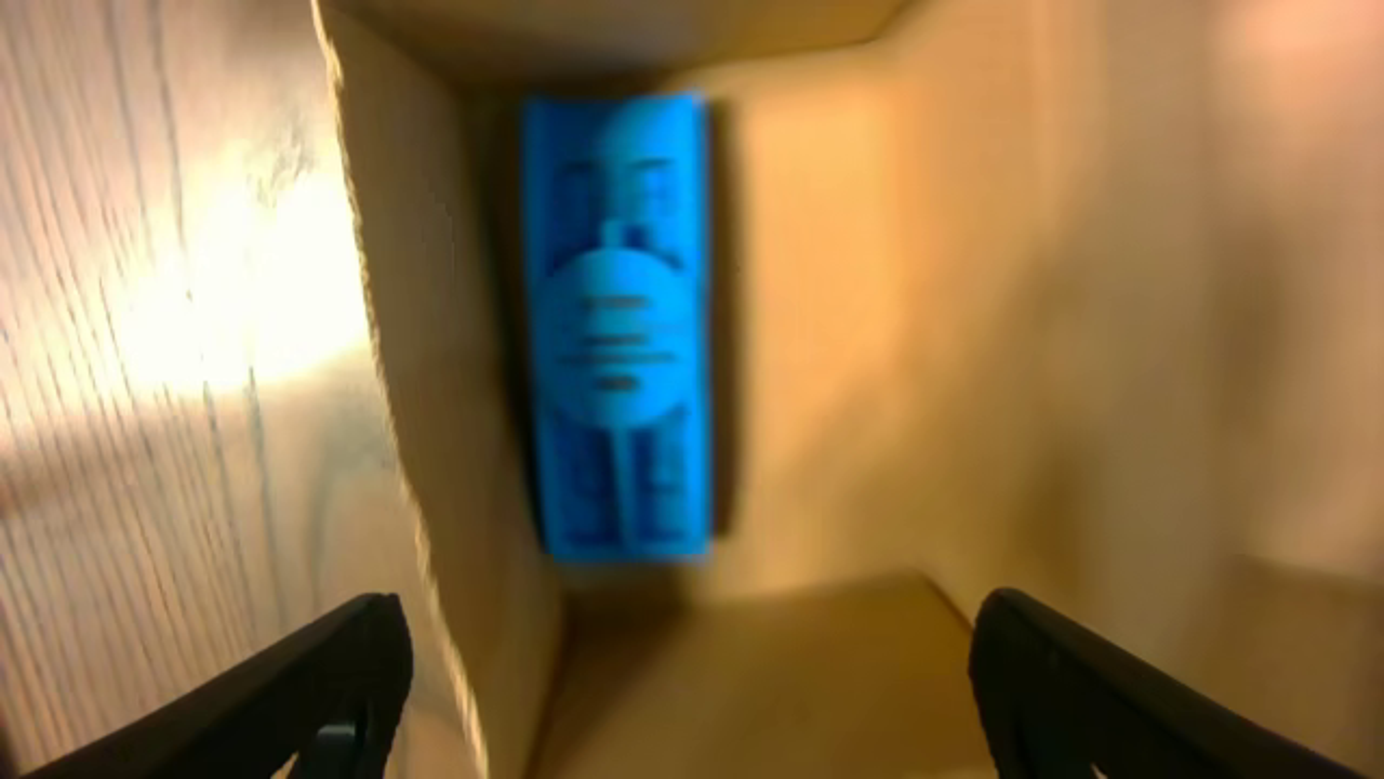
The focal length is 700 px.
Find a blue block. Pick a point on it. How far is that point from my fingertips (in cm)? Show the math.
Where the fingertips would meet: pixel (684, 644), depth ≈ 9.5 cm
Blue block: pixel (621, 325), depth ≈ 20.7 cm
Ahead = object depth - fingertip depth = 20.7 - 9.5 = 11.2 cm
Right of the fingertips ≈ -1.9 cm
Down from the fingertips ≈ -5.3 cm
Distance = √(ahead² + right² + down²) = √(11.2² + (-1.9)² + (-5.3)²) = 12.5 cm
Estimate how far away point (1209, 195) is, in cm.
20.9
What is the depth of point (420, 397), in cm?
15.8
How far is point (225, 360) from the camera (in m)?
0.237
